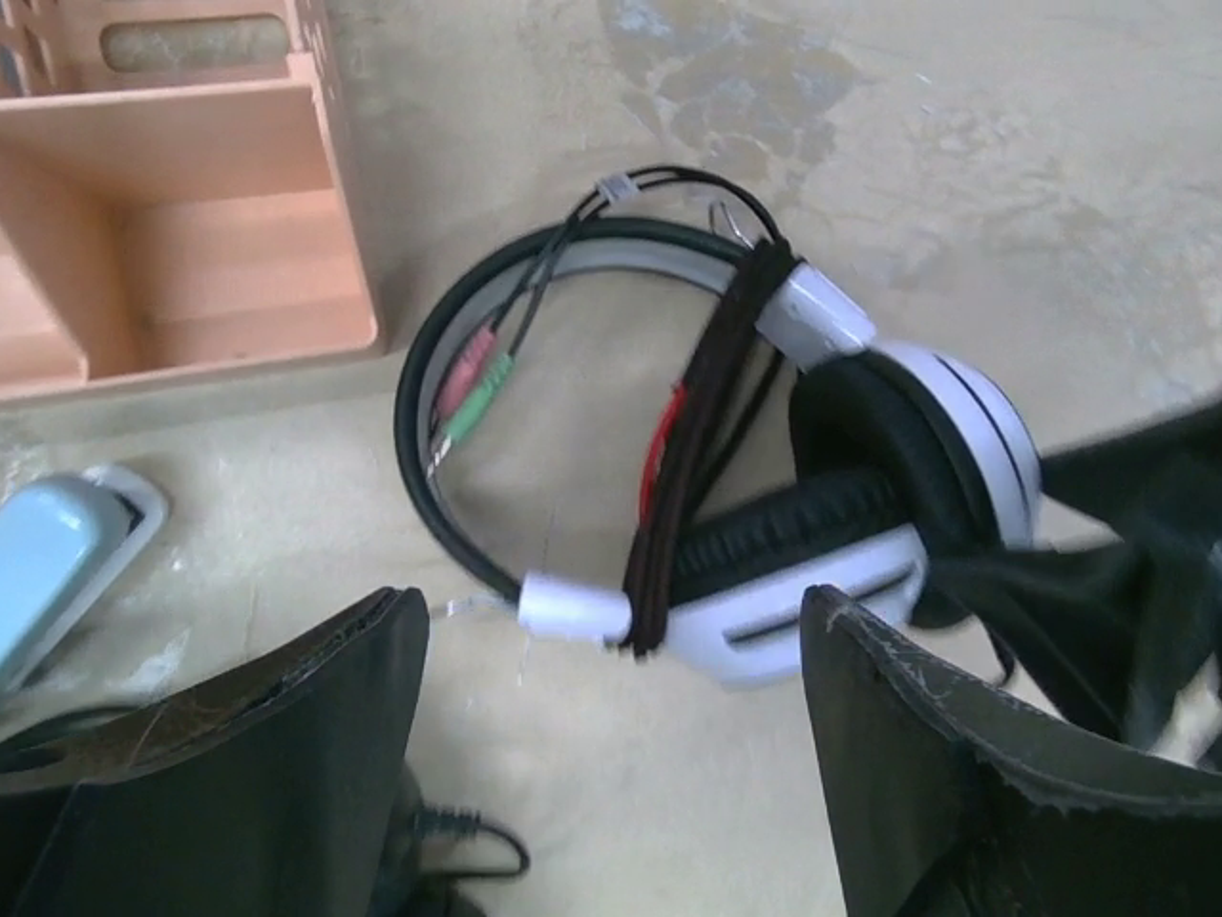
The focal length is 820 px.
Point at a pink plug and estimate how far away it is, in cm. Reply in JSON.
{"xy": [470, 362], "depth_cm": 28.3}
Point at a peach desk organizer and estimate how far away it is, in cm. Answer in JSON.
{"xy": [98, 228], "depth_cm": 25.7}
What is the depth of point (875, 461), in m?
0.25
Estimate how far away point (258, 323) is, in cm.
28.3
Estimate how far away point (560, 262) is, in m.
0.29
